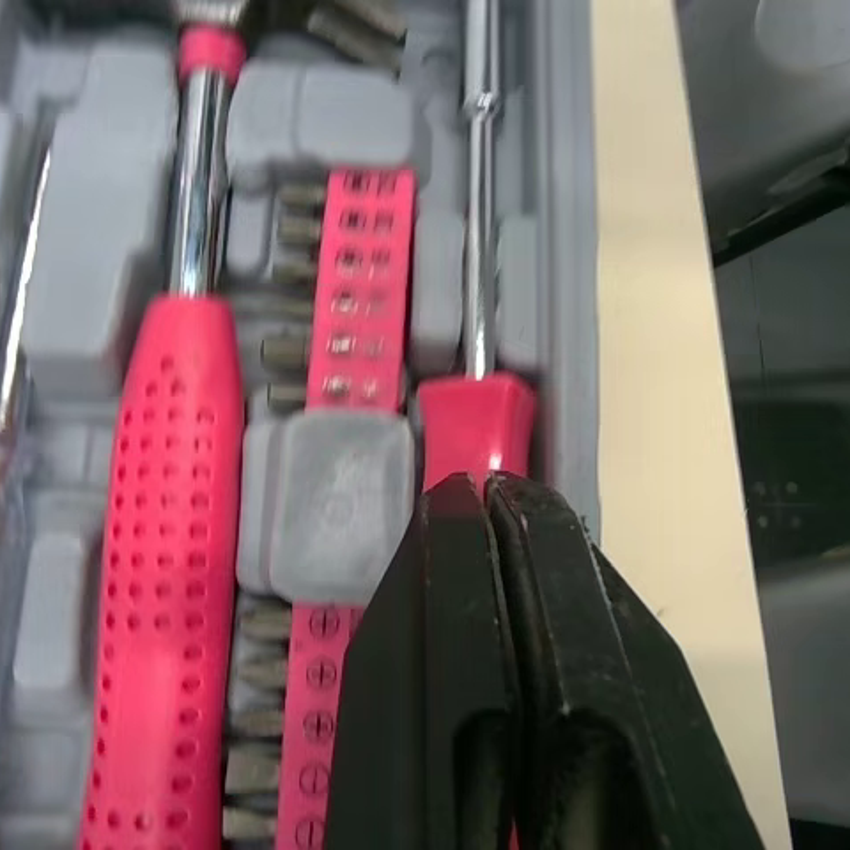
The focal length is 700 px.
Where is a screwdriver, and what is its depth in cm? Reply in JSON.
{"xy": [154, 795], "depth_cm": 10.0}
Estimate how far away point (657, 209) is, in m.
0.150
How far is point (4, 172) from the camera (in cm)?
12.0
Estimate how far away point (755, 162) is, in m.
0.282
